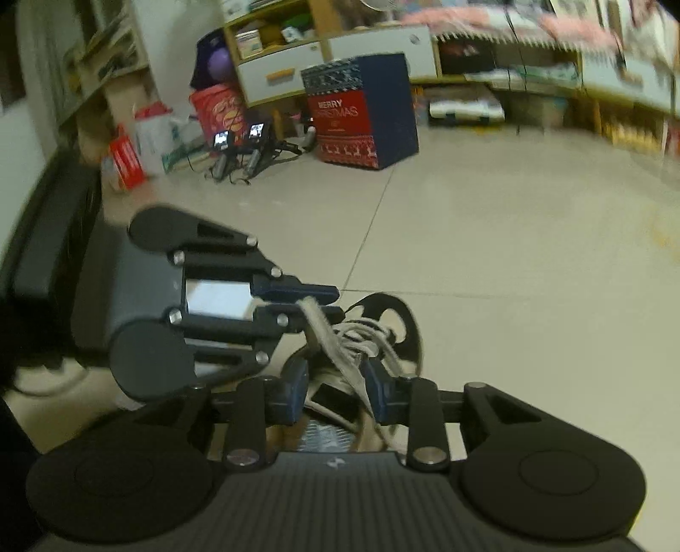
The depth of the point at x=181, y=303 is 15.7 centimetres.
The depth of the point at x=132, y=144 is 137.2 centimetres.
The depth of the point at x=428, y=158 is 77.7 centimetres.
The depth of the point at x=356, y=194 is 67.0 centimetres.
